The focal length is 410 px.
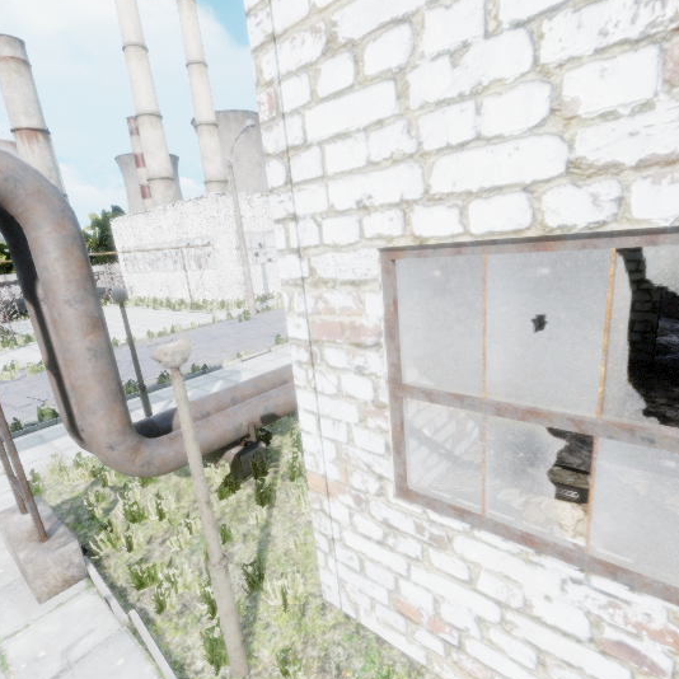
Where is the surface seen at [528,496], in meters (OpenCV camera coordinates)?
(2.20, 1.83, 4.63)

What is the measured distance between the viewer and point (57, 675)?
401 cm

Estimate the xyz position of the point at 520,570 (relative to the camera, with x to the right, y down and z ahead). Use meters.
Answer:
(1.31, 1.67, 2.84)

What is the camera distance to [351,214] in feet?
10.1

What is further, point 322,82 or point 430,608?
point 430,608

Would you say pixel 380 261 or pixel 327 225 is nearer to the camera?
pixel 380 261

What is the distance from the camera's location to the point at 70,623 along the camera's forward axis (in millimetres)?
4611

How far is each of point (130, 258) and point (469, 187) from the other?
4372cm

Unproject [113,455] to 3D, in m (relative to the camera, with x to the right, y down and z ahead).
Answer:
(-3.10, 1.61, 5.53)

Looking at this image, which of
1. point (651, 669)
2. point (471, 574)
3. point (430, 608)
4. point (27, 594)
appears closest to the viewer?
point (651, 669)

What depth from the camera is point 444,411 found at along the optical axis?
594 cm

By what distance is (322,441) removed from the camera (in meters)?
3.95

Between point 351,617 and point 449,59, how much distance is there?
5.08 meters

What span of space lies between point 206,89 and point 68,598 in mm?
55200

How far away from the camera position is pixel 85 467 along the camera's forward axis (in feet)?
25.4

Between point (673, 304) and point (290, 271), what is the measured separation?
15504 mm

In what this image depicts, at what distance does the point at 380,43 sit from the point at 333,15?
1.48 feet

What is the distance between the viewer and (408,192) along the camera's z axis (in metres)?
2.74

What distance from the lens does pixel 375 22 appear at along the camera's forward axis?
263 cm

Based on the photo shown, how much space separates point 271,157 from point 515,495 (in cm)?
450

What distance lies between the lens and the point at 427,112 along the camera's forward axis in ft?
8.35

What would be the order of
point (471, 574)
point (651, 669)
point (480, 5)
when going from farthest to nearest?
1. point (471, 574)
2. point (651, 669)
3. point (480, 5)

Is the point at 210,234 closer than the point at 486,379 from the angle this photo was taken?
No
